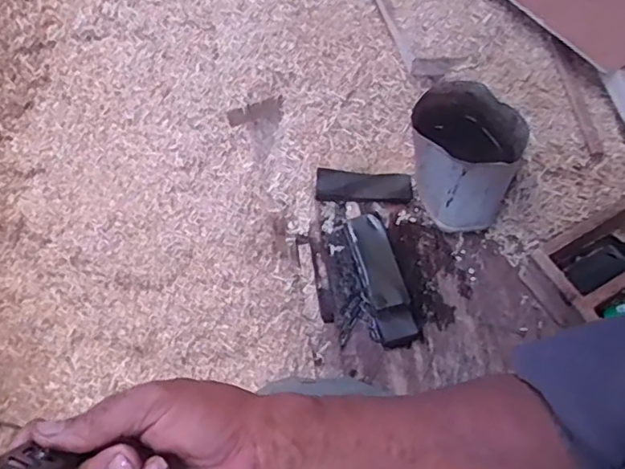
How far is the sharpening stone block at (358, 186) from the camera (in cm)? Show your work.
Edge pixels: (315, 184), (412, 188)
True size ≈ 15.9 cm
Size in the image = √((412 − 315)² + (188 − 184)²) = 97 px
Focal length ≈ 590 px
Distance = focal length × true size / size in the image = 590 × 15.9 / 97 = 96.7 cm
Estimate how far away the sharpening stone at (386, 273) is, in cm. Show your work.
Edge pixels: (363, 214), (402, 346)
True size ≈ 20.3 cm
Size in the image = √((402 − 363)² + (346 − 214)²) = 138 px
Distance = focal length × true size / size in the image = 590 × 20.3 / 138 = 86.8 cm
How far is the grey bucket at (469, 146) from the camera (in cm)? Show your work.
Edge pixels: (467, 80), (467, 232)
True size ≈ 23.4 cm
Size in the image = 232 − 80 = 152 px
Distance = focal length × true size / size in the image = 590 × 23.4 / 152 = 90.8 cm
